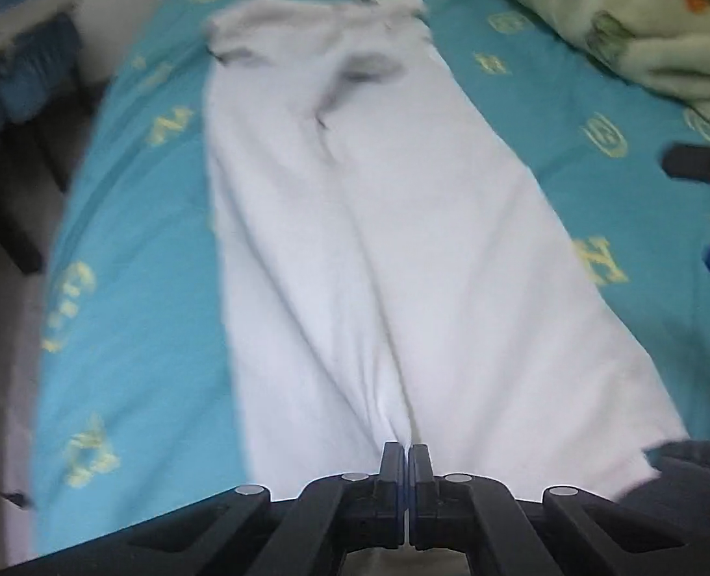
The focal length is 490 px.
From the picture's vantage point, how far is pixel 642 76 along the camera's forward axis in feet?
1.72

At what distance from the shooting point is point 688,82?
50.1cm

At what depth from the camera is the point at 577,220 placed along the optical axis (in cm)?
37.9

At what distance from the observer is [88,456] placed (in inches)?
10.73

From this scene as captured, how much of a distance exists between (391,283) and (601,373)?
15.1 cm

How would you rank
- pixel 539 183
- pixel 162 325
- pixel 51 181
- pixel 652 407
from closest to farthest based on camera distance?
pixel 652 407
pixel 162 325
pixel 539 183
pixel 51 181

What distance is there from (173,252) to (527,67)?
498 millimetres

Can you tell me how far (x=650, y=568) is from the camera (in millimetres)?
54

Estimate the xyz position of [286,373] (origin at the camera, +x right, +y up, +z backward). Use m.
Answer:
(-0.042, -0.052, -0.294)

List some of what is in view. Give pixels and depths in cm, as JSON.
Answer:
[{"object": "white garment", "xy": [377, 252], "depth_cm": 34.8}, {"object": "bed", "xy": [154, 252], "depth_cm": 36.9}, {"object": "pale green fleece blanket", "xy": [694, 24], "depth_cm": 45.3}]

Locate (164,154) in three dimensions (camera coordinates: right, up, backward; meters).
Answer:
(-0.190, 0.134, -0.442)

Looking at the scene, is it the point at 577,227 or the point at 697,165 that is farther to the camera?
the point at 577,227

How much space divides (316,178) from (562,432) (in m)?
0.28

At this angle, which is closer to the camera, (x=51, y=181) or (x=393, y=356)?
(x=393, y=356)

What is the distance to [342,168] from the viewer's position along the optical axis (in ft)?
1.34

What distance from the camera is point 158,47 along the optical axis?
1.970ft

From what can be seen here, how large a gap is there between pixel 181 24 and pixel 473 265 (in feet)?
2.05

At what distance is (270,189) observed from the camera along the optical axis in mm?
391
